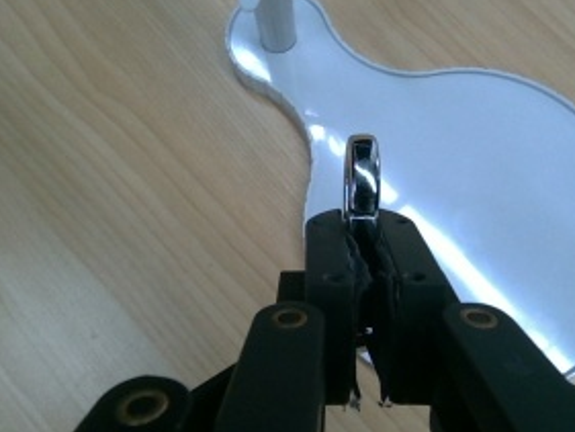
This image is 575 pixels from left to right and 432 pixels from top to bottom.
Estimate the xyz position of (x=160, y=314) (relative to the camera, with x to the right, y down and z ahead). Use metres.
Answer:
(-0.066, 0.052, 0.238)

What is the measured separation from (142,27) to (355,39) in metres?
0.125

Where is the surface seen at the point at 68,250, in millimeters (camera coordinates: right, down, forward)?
(-118, 19, 250)

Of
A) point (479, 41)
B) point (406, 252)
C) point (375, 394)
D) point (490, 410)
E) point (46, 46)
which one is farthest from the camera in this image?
point (46, 46)

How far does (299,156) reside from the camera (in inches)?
9.67

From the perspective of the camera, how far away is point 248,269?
0.237 m

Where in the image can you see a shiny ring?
[361,177]

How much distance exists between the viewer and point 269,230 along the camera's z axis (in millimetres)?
240

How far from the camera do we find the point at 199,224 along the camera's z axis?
24.4cm

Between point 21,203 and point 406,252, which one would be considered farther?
point 21,203

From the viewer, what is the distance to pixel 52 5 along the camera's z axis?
0.277 meters

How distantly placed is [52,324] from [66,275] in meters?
0.027

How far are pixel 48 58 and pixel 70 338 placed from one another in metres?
0.162

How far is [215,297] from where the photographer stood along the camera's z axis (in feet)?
0.776

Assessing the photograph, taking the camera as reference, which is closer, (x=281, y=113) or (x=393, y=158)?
(x=393, y=158)

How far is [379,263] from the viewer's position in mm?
91

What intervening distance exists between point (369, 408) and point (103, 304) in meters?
0.149

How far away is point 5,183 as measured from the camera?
0.260 metres
